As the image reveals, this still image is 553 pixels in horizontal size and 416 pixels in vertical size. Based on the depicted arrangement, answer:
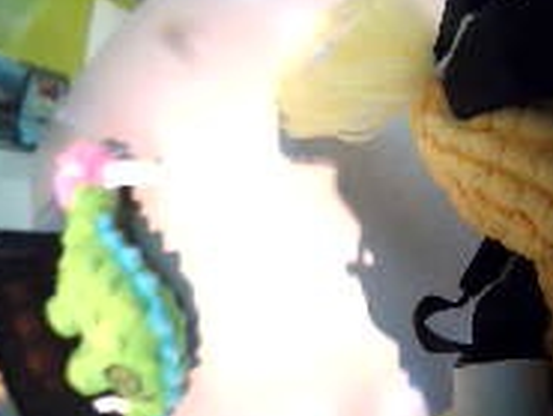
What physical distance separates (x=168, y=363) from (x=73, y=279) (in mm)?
82

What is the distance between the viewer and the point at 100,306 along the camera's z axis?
0.103 meters

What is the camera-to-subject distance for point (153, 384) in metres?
0.101

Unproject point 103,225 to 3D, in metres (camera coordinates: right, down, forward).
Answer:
(-0.112, 0.014, 0.124)

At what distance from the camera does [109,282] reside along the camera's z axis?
107 millimetres

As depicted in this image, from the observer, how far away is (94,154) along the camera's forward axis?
127 millimetres

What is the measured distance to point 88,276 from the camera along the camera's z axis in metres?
0.107

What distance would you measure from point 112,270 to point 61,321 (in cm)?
8.2

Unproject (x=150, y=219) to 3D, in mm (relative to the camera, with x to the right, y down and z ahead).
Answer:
(-91, 10, 154)

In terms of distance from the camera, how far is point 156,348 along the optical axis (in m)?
0.108

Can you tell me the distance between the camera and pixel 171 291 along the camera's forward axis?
0.138 metres

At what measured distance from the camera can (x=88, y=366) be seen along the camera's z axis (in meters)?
0.103

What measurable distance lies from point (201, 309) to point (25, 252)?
20.4cm

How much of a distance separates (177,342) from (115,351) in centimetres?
3.7

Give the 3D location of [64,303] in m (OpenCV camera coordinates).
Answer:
(-0.143, 0.075, 0.113)

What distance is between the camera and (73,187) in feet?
0.399

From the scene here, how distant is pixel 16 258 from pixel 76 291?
5.09 inches
